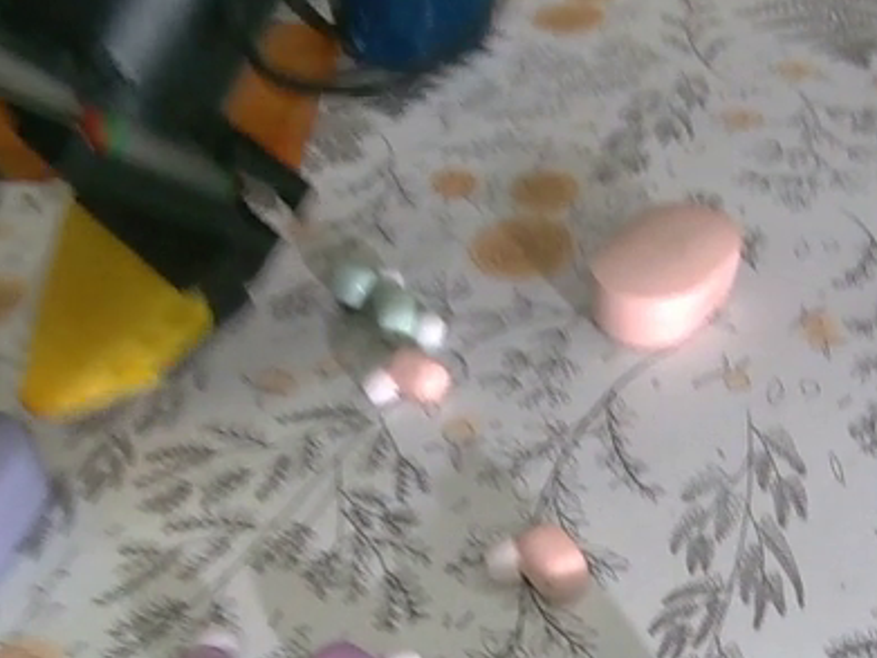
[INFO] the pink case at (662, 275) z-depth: 279 mm
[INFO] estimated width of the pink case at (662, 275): 40 mm
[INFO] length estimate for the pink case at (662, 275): 57 mm
